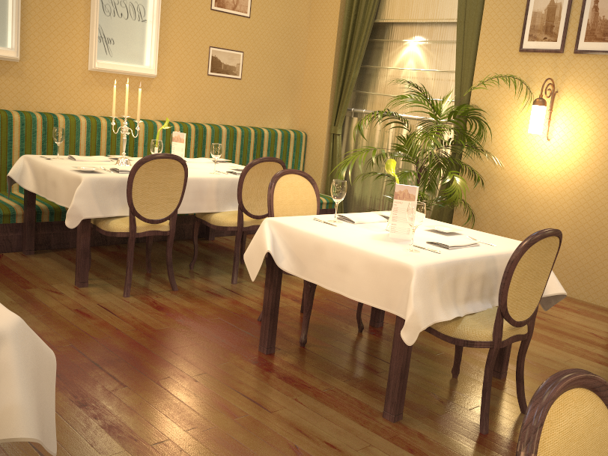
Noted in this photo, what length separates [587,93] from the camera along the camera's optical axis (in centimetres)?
535

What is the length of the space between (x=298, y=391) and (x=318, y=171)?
15.5 feet

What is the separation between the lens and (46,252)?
5.27m

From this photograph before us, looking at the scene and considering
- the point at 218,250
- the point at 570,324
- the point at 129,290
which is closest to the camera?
the point at 129,290

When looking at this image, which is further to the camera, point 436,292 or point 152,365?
point 152,365

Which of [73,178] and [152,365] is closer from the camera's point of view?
[152,365]

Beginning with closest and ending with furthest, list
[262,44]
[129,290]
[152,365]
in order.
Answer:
[152,365]
[129,290]
[262,44]

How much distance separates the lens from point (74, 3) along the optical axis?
19.4 ft

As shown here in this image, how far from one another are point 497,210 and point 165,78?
346cm

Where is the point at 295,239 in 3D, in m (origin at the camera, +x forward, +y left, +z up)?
(3.34, 0.04, -0.06)

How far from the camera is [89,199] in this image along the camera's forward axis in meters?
4.31

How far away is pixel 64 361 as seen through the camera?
3.32m

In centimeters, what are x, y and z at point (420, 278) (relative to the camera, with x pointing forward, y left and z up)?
(281, -50, -21)

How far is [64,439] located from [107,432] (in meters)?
0.16

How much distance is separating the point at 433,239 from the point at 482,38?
10.9ft

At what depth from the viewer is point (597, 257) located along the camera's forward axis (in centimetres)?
536

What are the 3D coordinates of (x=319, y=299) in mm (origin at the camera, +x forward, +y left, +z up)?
(4748, -111, -514)

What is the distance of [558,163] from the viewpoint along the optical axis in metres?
5.56

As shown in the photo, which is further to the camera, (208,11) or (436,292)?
(208,11)

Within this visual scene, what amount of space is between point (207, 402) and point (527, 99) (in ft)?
13.4

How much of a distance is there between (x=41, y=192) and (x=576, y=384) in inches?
170

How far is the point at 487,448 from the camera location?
2.84 meters

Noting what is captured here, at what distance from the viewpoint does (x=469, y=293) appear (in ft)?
10.2
